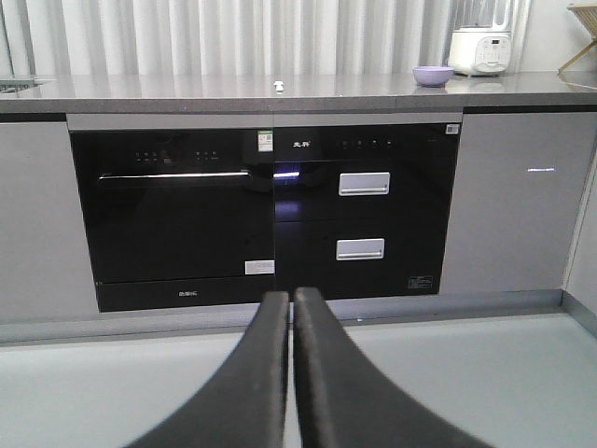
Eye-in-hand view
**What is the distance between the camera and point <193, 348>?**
The camera is 1.558 m from point <193, 348>.

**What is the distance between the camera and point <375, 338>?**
The camera is 1.608 m from point <375, 338>.

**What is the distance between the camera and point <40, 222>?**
The camera is 1.397 m from point <40, 222>.

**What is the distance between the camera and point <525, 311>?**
The camera is 1.738 m from point <525, 311>.

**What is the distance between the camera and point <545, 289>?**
The camera is 1.708 m from point <545, 289>.

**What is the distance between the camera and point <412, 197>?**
The camera is 1.513 m from point <412, 197>.

